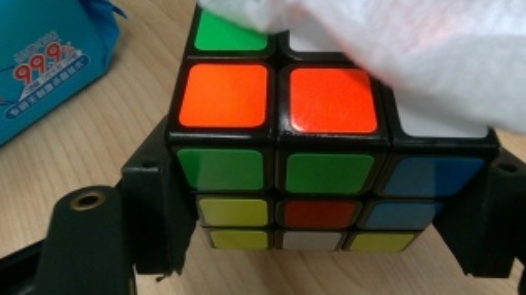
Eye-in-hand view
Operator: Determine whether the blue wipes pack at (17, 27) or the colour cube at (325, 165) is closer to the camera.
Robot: The colour cube
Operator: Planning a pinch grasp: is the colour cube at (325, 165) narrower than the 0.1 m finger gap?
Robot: Yes
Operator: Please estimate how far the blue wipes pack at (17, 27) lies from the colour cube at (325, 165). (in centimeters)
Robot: Roughly 13.3 cm
